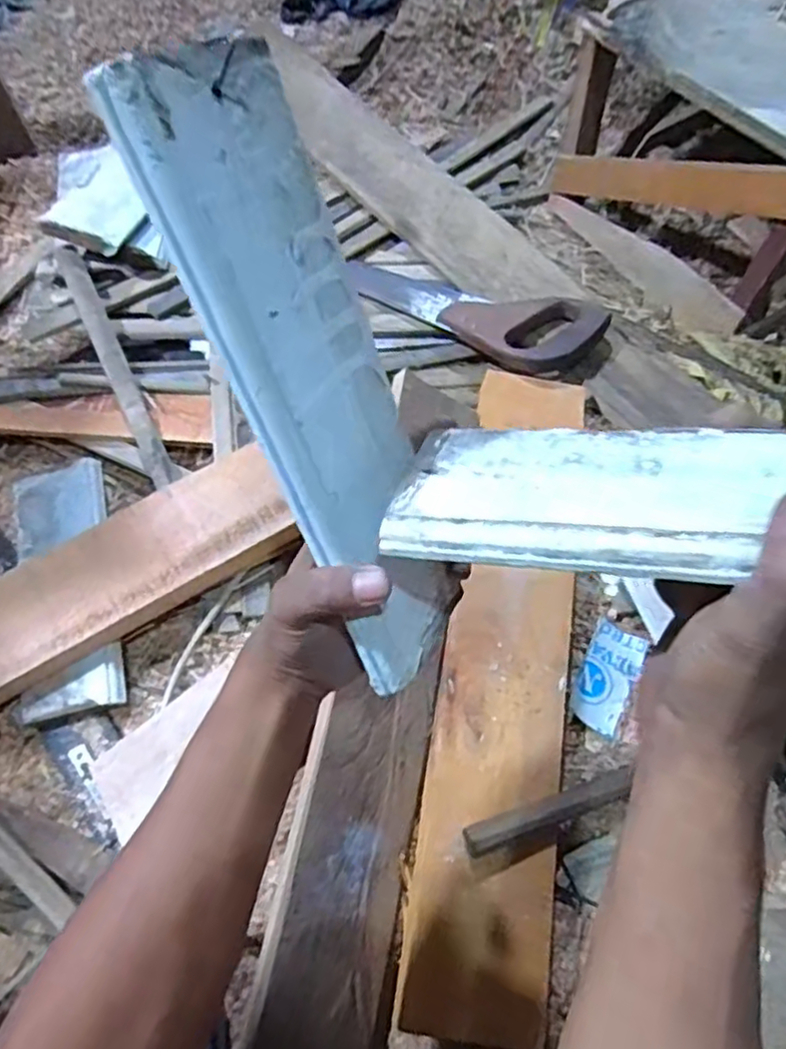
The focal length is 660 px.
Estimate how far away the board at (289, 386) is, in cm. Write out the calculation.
Edges: (124, 55), (418, 668)
True span ≈ 29.9 cm
Span in the image = √((418 - 124)² + (668 - 55)²) = 680 px
Distance from the camera = focal length · true span / span in the image = 660 · 29.9 / 680 = 29.0 cm
